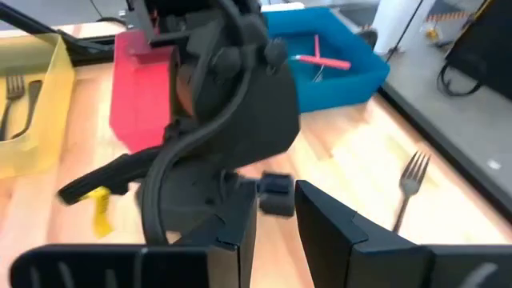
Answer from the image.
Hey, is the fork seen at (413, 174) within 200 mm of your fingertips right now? no
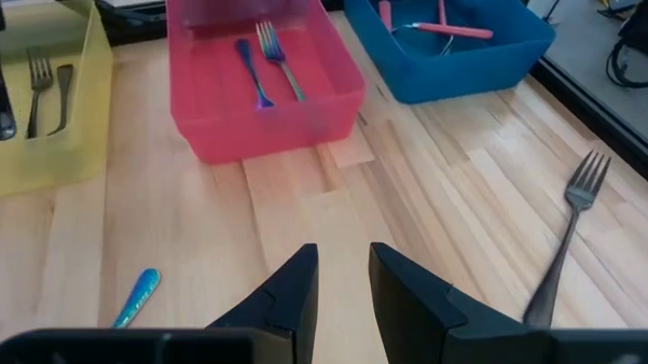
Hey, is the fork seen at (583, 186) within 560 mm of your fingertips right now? yes
